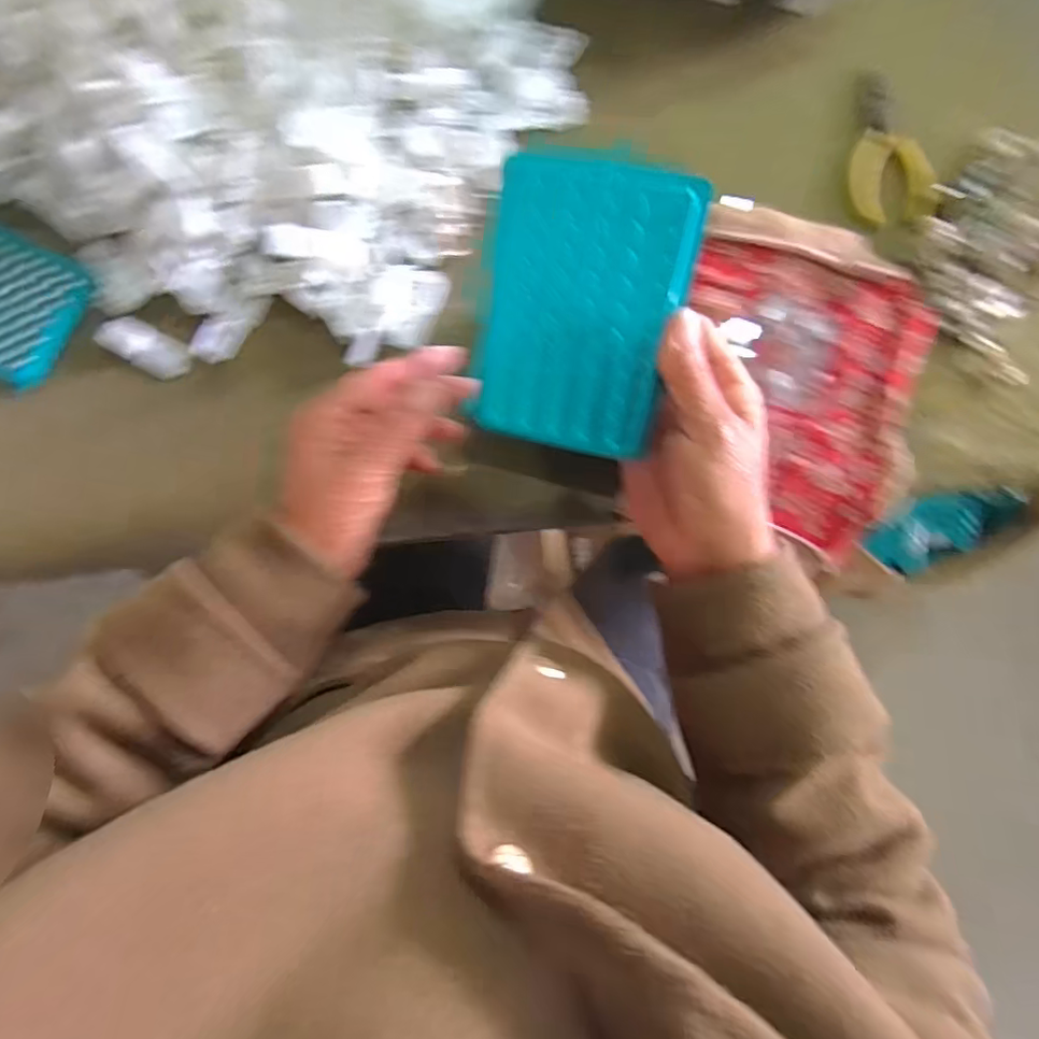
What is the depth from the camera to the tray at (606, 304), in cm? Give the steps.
Opposite edges: (614, 155), (548, 446)
Real size parallel to the image plane: about 14.3 cm
Size in pixels = sqrt((614 - 548)^2 + (446 - 155)^2) = 298 px
Focal length: about 600 px
Depth = focal length * real size / size in pixels = 600 * 14.3 / 298 = 28.8 cm
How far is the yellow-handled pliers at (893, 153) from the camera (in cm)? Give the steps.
Opposite edges: (874, 72), (873, 230)
Real size parallel to the image plane: about 11.7 cm
Size in pixels = sqrt((874 - 873)^2 + (230 - 72)^2) = 158 px
Depth = focal length * real size / size in pixels = 600 * 11.7 / 158 = 44.4 cm
